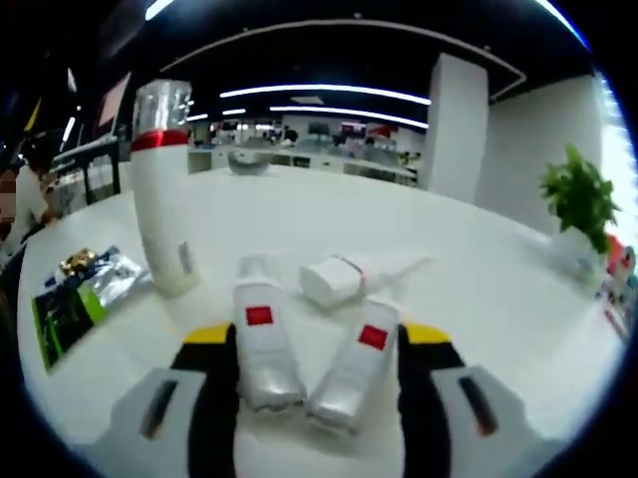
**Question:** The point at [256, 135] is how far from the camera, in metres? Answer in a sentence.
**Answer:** The distance between the lens and the point at [256, 135] is 4.810 m.

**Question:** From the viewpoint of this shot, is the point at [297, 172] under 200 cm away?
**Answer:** yes

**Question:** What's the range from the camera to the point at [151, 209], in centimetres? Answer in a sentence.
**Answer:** The distance from the camera to the point at [151, 209] is 10.8 cm.

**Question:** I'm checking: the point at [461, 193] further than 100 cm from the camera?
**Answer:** yes

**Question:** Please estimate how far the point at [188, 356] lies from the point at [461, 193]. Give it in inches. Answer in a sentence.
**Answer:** The 3D distance between the point at [188, 356] and the point at [461, 193] comes to 125.3 in.

